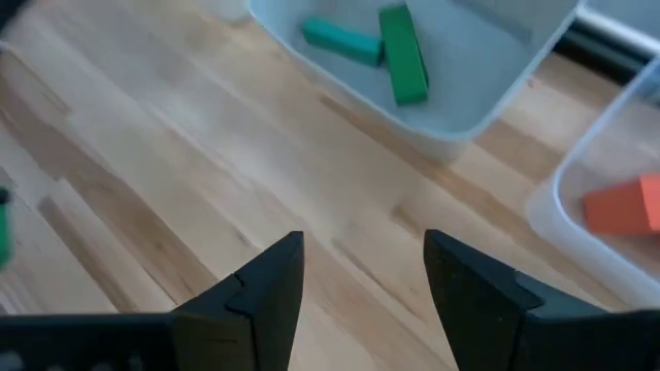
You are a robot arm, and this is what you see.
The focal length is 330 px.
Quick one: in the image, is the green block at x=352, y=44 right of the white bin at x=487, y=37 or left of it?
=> left
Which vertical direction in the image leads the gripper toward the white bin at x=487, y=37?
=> up
